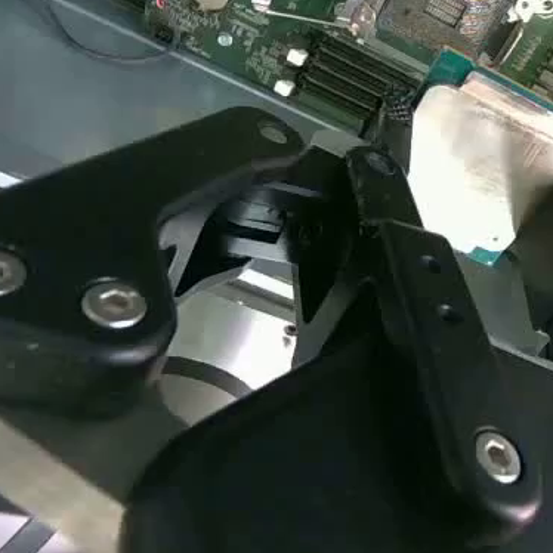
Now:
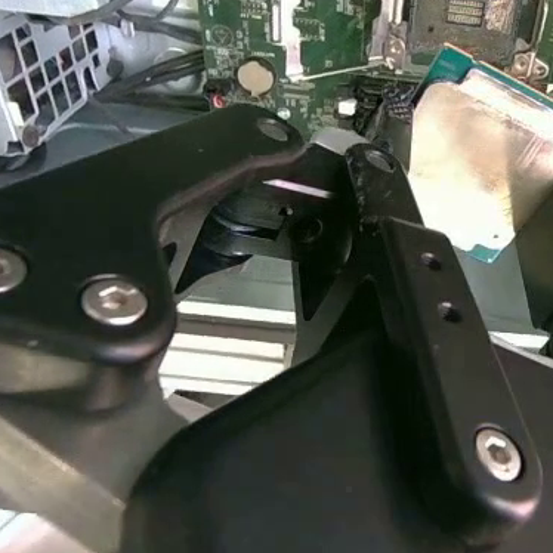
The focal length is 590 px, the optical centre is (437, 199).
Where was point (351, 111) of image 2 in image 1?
[298, 62]
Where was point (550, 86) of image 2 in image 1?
hidden
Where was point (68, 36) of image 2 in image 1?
out of view
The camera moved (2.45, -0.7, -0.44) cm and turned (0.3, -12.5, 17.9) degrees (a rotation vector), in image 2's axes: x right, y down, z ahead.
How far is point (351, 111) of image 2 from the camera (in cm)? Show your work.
Match in image 1: (298, 62)
Lens distortion: small
Without the rotation = (298, 62) rotated by (-0.3, 12.5, -17.9) degrees = (394, 98)
Parallax in x = 394 - 351 = 43 px
Pixels from centre = 394 - 437 = -43 px
Depth = (focal length * move right - pixels from centre * move ahead) / parallax = (590 * 2.45 - (-43) * (-0.44)) / 43 = (1445.5 - 18.92) / 43 = 1426.58 / 43 = 33.2 cm
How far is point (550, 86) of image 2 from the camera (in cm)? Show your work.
Match in image 1: hidden, so can't triangulate
Estimated depth ≈ 33.7 cm
